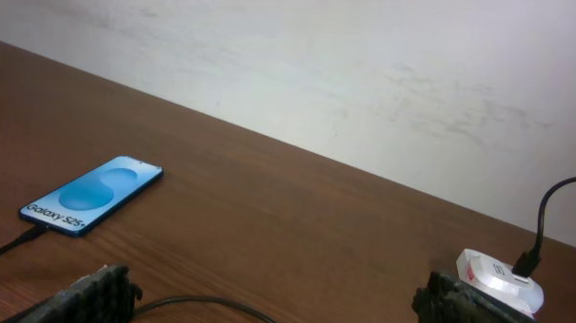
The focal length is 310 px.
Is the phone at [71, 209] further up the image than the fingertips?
Yes.
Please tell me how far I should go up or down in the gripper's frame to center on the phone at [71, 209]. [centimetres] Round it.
The up/down offset of the phone at [71, 209] from the tool axis, in the gripper's frame, is 11 centimetres down.
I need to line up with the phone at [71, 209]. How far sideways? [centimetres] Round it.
23 centimetres left to line up with the phone at [71, 209].
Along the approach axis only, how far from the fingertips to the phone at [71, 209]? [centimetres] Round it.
Estimated 21 centimetres.
